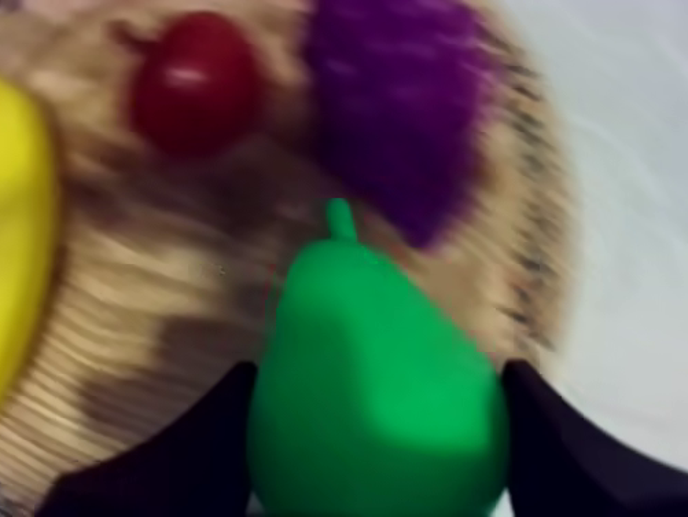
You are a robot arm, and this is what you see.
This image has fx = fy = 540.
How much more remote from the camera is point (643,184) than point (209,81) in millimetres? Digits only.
109

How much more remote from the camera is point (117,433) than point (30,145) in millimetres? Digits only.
33

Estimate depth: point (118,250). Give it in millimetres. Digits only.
178

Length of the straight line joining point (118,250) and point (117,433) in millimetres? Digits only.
67

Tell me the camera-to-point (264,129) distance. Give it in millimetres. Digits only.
194

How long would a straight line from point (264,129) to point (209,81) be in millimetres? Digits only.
45

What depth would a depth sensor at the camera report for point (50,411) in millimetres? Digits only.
169

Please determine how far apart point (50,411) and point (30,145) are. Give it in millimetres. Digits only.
94

